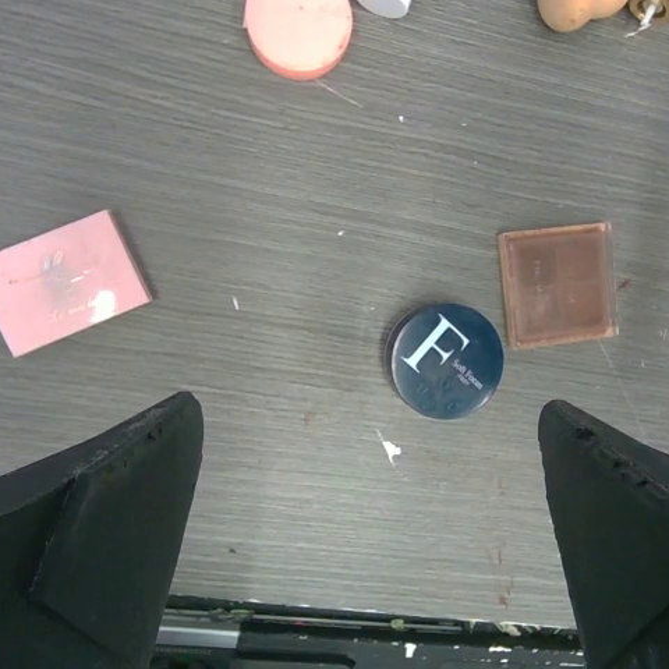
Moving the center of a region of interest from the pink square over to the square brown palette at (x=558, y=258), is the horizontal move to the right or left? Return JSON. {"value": "right"}
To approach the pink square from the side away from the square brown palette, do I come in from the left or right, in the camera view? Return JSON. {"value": "left"}
